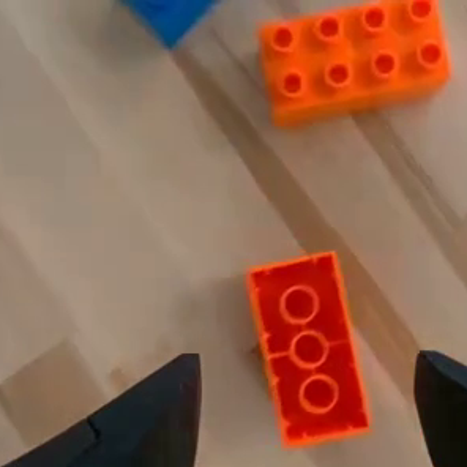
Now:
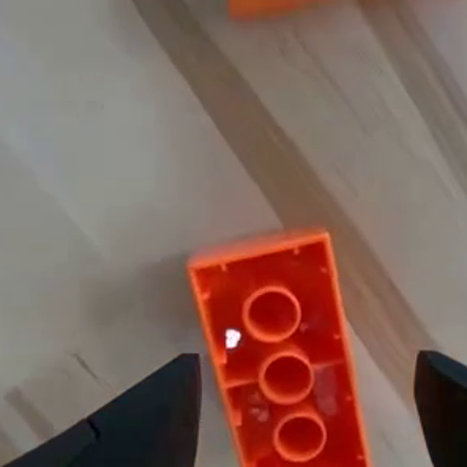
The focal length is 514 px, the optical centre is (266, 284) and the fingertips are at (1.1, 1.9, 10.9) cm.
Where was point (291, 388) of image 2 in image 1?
[312, 358]
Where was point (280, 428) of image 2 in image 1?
[304, 387]
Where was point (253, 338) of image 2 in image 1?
[286, 321]
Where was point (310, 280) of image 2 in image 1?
[324, 282]
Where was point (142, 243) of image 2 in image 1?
[211, 265]
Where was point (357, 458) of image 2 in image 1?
[359, 411]
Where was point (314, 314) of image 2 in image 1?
[327, 306]
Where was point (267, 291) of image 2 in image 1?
[295, 289]
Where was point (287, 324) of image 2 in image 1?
[309, 312]
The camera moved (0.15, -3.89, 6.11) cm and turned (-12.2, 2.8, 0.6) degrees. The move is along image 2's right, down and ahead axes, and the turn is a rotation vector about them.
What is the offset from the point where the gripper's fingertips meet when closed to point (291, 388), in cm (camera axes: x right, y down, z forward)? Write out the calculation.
In image 1: (312, 358)
Lens distortion: small
Without the rotation = (312, 358) rotated by (12.2, -2.8, -0.6) degrees = (287, 248)
Parallax in y = 248 - 388 = -140 px
Pixels from centre = 248 - 284 = -36 px
Depth = (focal length * move down - pixels from centre * move ahead) / parallax = (514 * (-3.89) - (-36) * 6.11) / (-140) = (-1999.46 - (-219.96)) / (-140) = -1779.5 / (-140) = 12.7 cm
Right of the camera = (x - centre x) * depth / focal length = (291 - 266) * 12.7 / 514 = 0.6 cm
Down from the camera = (y - centre y) * depth / focal length = (388 - 284) * 12.7 / 514 = 2.6 cm
From the fingertips = (right, down, depth) - fingertips = (0.6, 2.6, 12.7) - (1.1, 1.9, 10.9) = (-0.5, 0.7, 1.8) cm
Between the fingers? maybe
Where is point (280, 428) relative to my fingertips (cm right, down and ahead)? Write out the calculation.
In image 1: (304, 387)
Lens distortion: small
Without the rotation = (304, 387) rotated by (12.2, -2.8, -0.6) degrees = (279, 276)
Parallax in y = 276 - 428 = -152 px
Pixels from centre = 276 - 284 = -8 px
Depth = (focal length * move down - pixels from centre * move ahead) / parallax = (514 * (-3.89) - (-8) * 6.11) / (-152) = (-1999.46 - (-48.88)) / (-152) = -1950.58 / (-152) = 12.8 cm
Right of the camera = (x - centre x) * depth / focal length = (280 - 266) * 12.8 / 514 = 0.3 cm
Down from the camera = (y - centre y) * depth / focal length = (428 - 284) * 12.8 / 514 = 3.6 cm
From the fingertips = (right, down, depth) - fingertips = (0.3, 3.6, 12.8) - (1.1, 1.9, 10.9) = (-0.8, 1.7, 1.9) cm
Between the fingers? no
